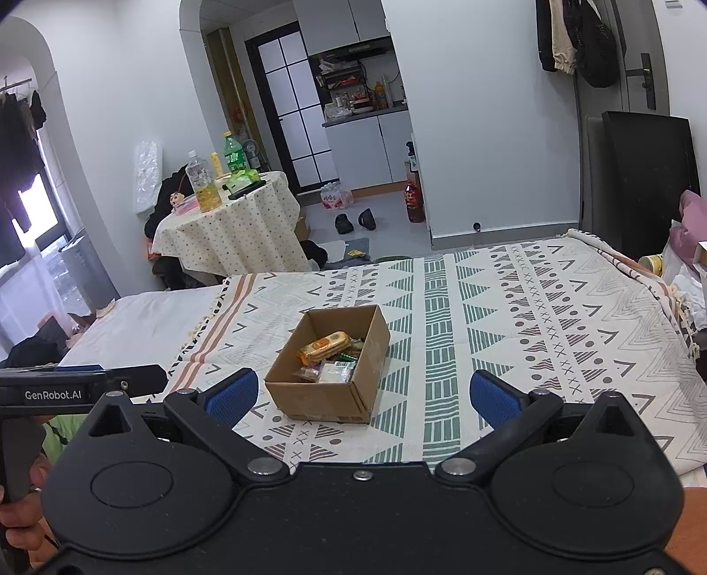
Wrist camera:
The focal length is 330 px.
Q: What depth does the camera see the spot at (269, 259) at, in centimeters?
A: 120.9 centimeters
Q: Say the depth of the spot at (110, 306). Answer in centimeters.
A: 120.4 centimeters
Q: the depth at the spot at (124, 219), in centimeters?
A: 150.8 centimeters
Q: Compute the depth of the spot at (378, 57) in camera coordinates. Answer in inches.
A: 103.8 inches
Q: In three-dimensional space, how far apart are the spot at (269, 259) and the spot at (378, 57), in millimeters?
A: 2644 millimeters
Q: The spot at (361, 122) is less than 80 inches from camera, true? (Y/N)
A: N
